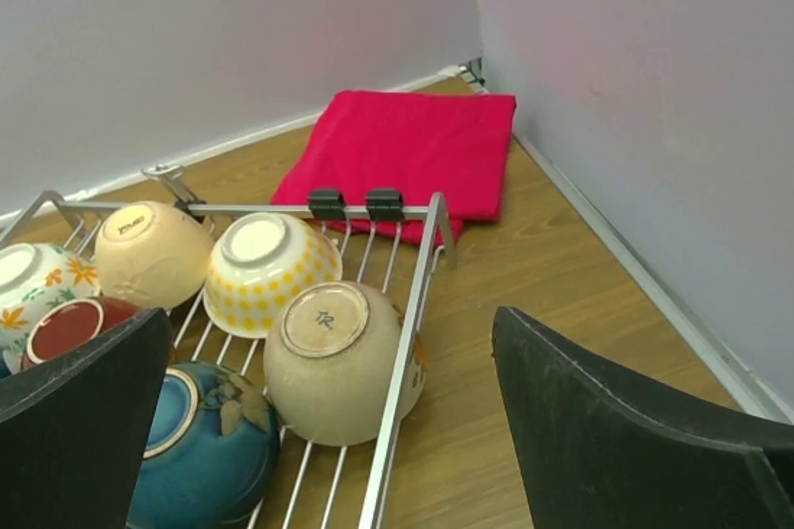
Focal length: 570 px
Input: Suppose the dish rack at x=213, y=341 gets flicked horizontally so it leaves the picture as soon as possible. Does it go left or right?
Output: Left
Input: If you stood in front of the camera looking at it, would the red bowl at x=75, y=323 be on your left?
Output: No
